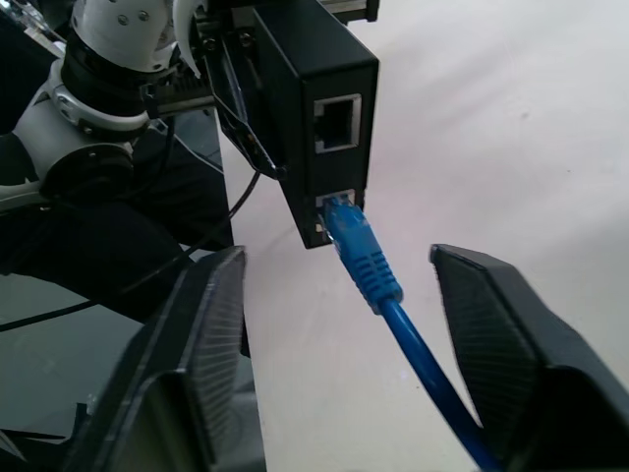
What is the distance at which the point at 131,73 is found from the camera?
0.228 metres

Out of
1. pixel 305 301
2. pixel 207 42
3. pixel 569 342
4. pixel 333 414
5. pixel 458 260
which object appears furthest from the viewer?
pixel 305 301

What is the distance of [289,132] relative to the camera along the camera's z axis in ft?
0.346

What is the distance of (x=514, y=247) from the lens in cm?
20.4

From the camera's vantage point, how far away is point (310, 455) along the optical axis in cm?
20.3

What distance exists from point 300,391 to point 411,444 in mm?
74

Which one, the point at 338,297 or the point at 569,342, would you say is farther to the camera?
the point at 338,297

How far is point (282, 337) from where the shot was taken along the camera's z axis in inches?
10.23

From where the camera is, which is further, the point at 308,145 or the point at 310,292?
the point at 310,292

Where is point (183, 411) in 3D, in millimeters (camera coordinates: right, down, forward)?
(-21, 29, 63)

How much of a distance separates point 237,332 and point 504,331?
0.054 meters

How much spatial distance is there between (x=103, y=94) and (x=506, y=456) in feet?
0.862

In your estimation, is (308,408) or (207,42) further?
(308,408)

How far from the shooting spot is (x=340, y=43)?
0.094m

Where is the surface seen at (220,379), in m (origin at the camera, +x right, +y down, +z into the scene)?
(-0.017, 0.027, 0.072)

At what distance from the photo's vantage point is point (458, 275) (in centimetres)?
9.0

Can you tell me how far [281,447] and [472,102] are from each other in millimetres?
266

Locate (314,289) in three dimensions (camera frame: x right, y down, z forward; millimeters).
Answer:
(3, 37, 269)

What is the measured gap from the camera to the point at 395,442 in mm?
183

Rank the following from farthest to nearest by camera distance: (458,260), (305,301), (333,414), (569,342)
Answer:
(305,301) > (333,414) > (458,260) > (569,342)

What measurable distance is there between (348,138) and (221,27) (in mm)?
68

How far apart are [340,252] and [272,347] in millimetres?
173

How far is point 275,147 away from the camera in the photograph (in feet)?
0.373
